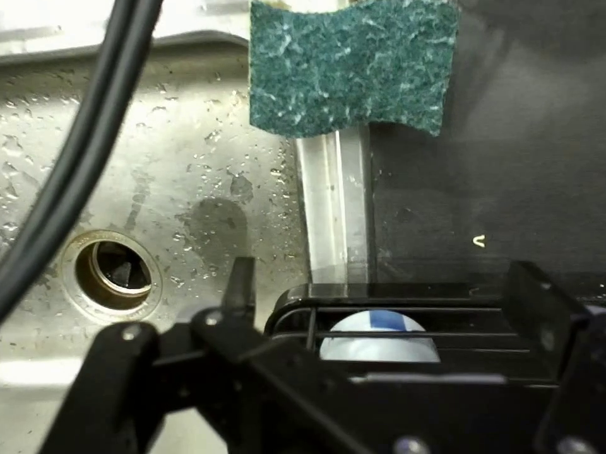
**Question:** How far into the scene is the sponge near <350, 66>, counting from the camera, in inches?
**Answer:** 9.6 in.

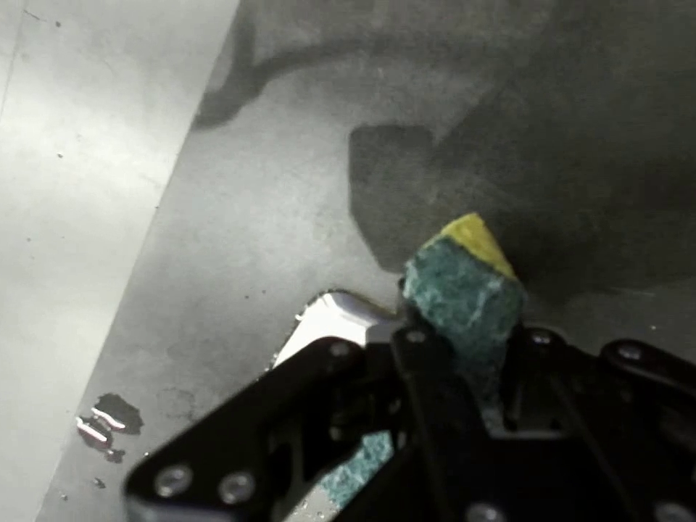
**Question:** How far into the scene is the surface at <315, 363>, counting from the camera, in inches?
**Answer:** 4.5 in.

